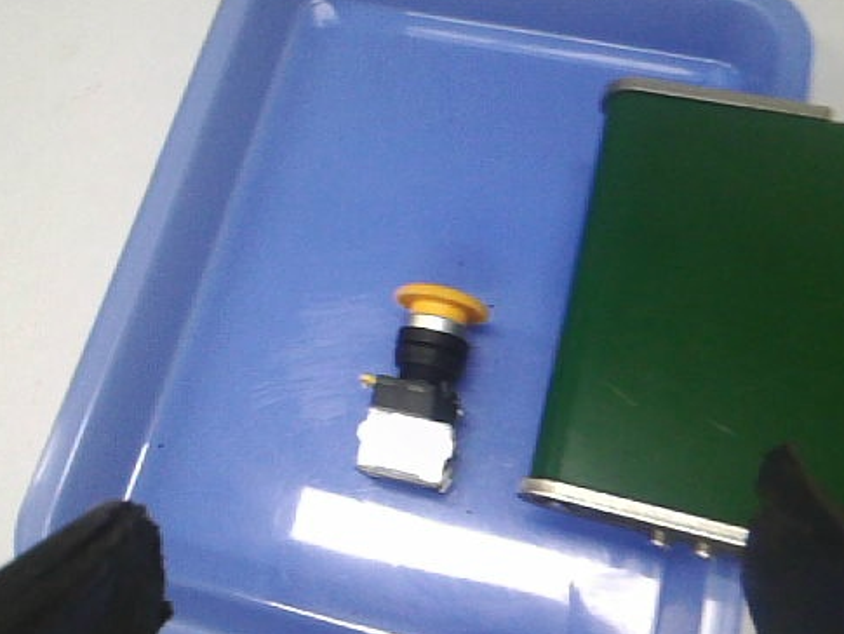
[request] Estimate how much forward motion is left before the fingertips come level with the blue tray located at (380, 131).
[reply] 0.311 m
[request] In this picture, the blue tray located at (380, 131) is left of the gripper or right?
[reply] left
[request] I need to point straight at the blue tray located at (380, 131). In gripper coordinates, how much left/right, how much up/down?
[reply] left: 0.029 m, up: 0.030 m
